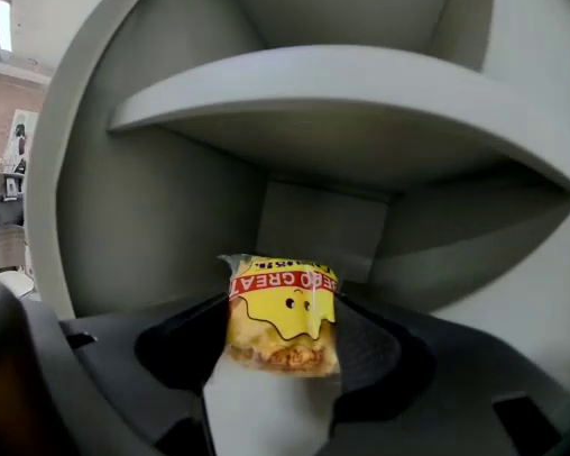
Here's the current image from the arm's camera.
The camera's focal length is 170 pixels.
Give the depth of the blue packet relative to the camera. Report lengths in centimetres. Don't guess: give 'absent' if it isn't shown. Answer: absent
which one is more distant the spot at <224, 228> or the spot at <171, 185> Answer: the spot at <224, 228>
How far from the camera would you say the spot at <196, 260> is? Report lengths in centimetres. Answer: around 23.1 cm
